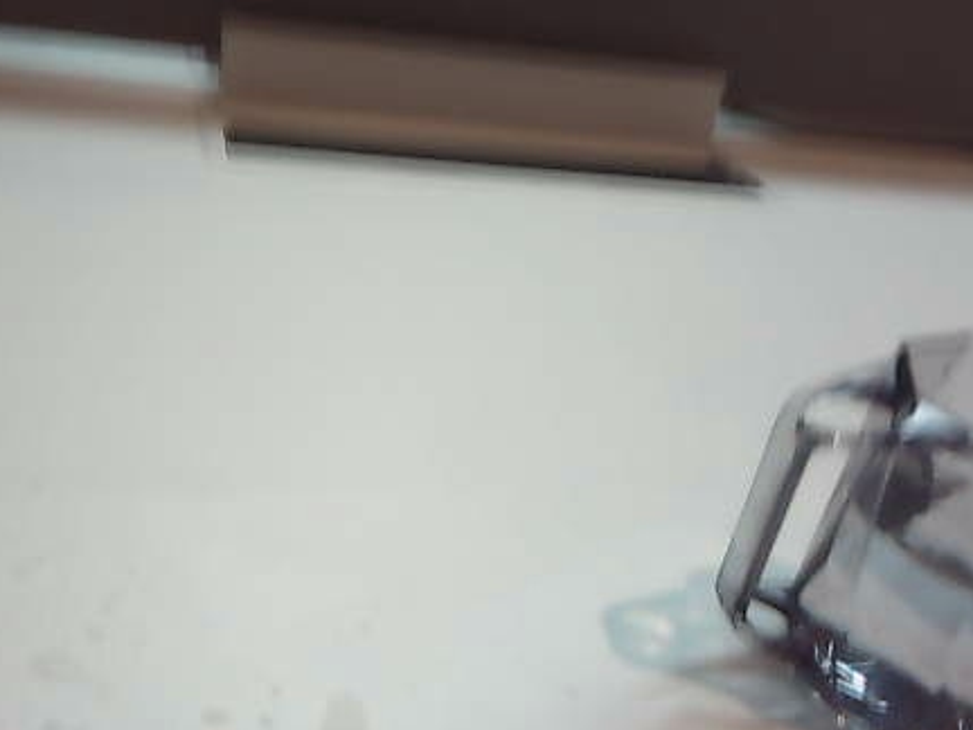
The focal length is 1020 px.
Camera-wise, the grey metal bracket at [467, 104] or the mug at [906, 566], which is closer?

mug

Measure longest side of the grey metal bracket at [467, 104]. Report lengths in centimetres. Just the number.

37.5

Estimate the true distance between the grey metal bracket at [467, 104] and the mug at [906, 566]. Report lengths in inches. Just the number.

21.2

